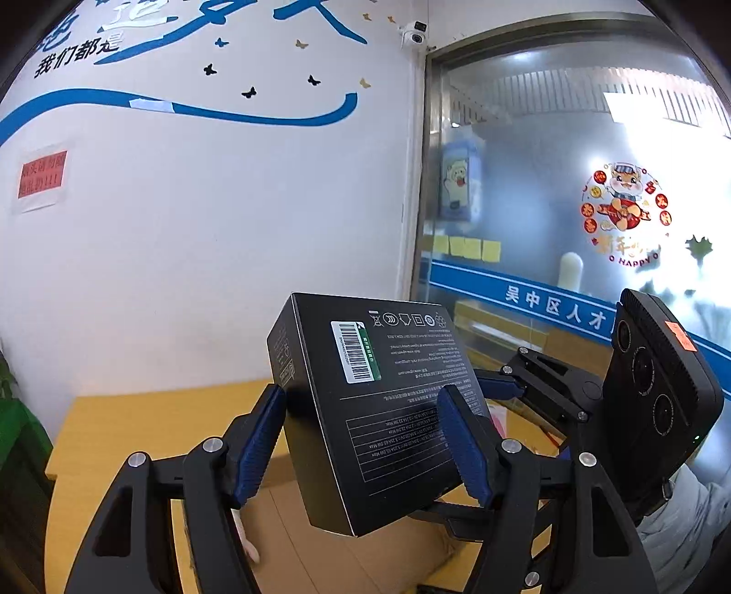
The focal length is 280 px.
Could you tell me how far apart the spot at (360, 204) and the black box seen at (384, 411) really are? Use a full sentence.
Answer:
The estimated distance from the black box seen at (384, 411) to the spot at (360, 204) is 96.5 centimetres.
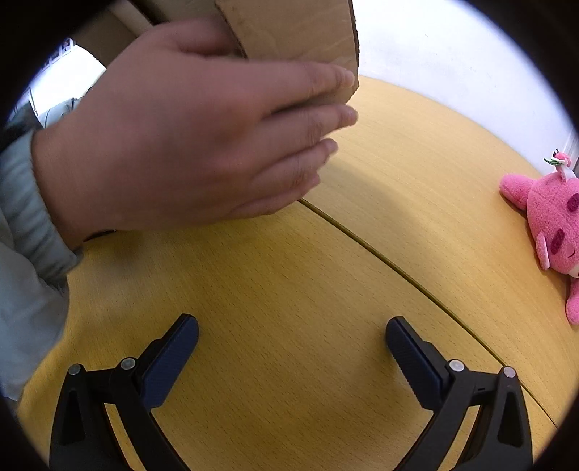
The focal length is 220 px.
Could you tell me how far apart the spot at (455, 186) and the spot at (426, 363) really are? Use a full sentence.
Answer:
The estimated distance from the spot at (426, 363) to the spot at (455, 186) is 22.5 centimetres.
